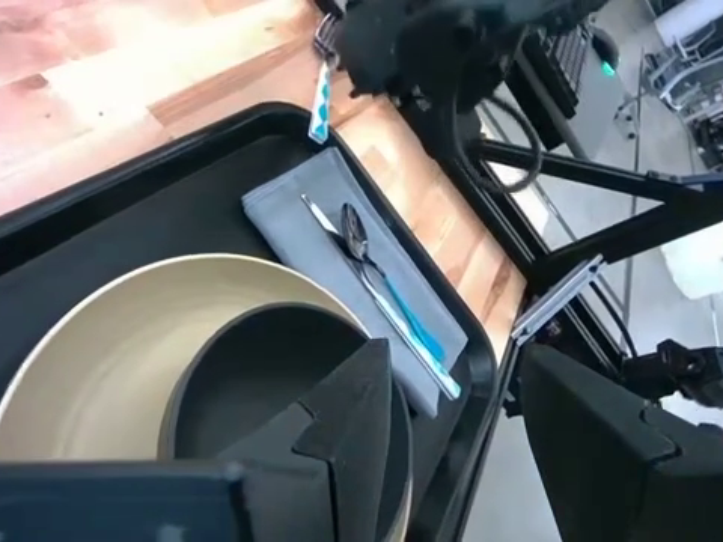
Is the spot at <311, 57> or the teal-handled spoon at <363, 258> the nearer one?
teal-handled spoon at <363, 258>

How far into the scene is the spot at <448, 315>, counting from the camera in centimeters? Number only.
50.1

How far into the scene is the spot at <704, 210>, counting from the camera in centimeters? Number only.
51.7

What distance separates the spot at <538, 423> from the camera in centimeters? Number only.
8.9

